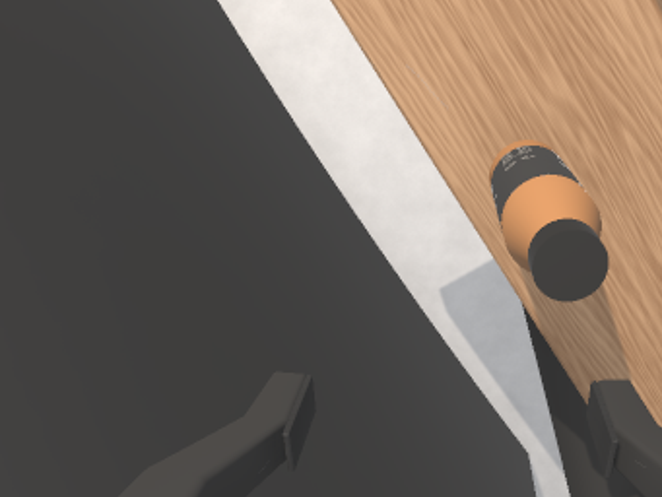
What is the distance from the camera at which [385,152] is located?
1057 millimetres

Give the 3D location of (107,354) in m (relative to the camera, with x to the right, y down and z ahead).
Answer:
(-0.166, 0.079, 0.428)

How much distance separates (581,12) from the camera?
0.295m

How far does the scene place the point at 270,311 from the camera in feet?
2.197

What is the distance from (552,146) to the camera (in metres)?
0.326

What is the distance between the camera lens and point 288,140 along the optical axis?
991mm

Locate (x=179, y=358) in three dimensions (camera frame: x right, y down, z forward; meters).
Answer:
(-0.128, 0.092, 0.498)

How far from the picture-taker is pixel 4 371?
1.116 ft

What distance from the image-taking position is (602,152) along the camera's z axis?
322 millimetres

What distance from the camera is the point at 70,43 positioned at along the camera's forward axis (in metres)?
0.559
